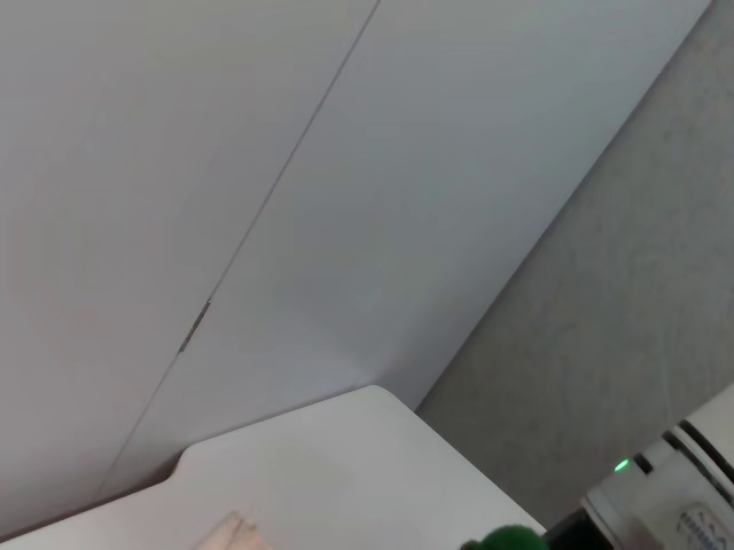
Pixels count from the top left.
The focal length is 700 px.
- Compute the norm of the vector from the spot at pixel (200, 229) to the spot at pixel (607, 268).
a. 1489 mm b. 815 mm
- b
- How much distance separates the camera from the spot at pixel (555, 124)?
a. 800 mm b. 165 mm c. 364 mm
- a
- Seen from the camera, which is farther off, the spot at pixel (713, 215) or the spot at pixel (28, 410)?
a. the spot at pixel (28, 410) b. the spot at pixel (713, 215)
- b
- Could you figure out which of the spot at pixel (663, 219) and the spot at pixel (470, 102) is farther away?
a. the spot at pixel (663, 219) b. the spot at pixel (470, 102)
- a
